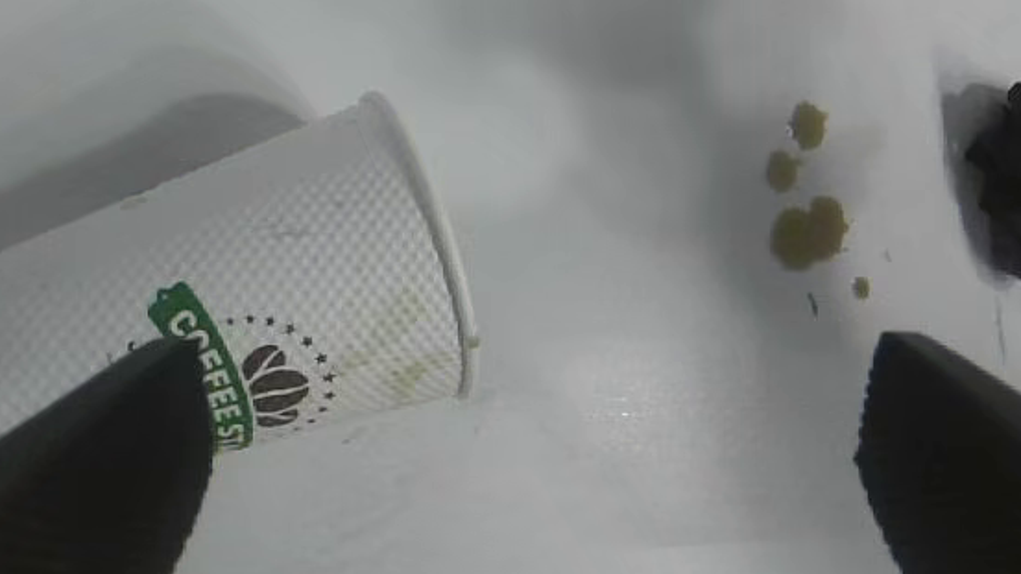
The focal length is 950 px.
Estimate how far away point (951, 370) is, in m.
0.108
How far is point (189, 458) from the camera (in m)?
0.117
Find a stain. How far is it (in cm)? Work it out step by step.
Location: (805, 235)
Opposite edges: (798, 208), (819, 261)
Size in the image = sqrt((819 - 798)^2 + (261 - 208)^2) = 57 px
Physical size: about 2.1 cm
Distance = focal length * physical size / size in the image = 950 * 2.1 / 57 = 35.0 cm
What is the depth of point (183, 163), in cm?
30.8
